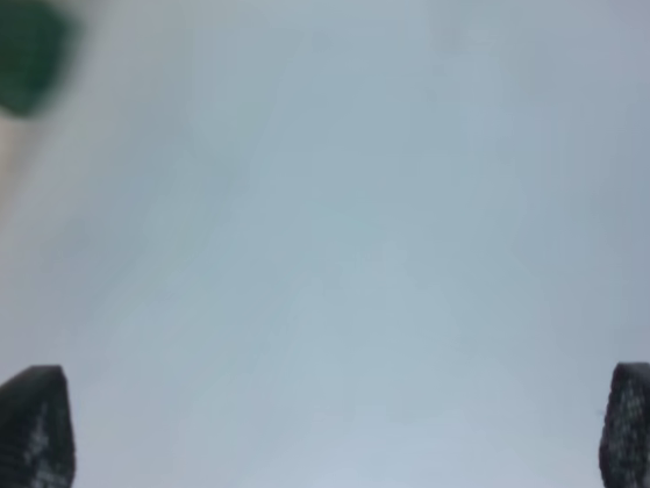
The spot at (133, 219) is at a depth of 24.6 cm.
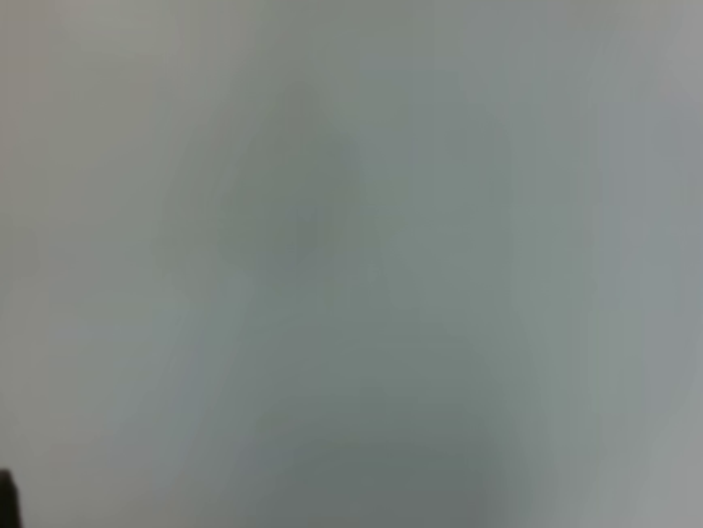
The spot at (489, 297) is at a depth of 30.5 cm.
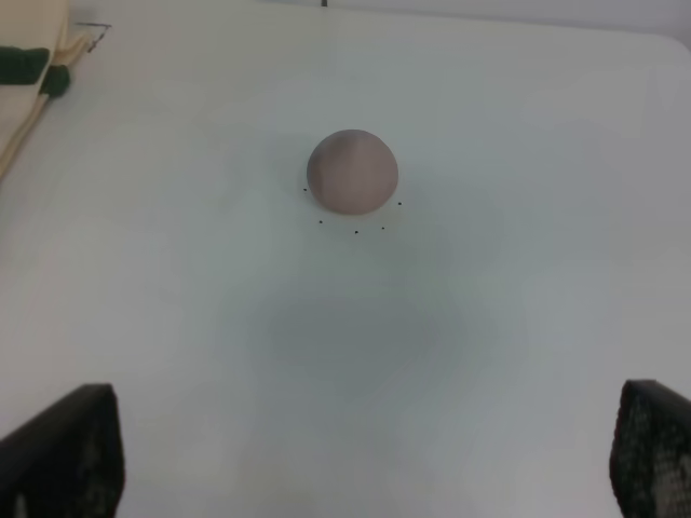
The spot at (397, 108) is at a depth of 53.9 cm.
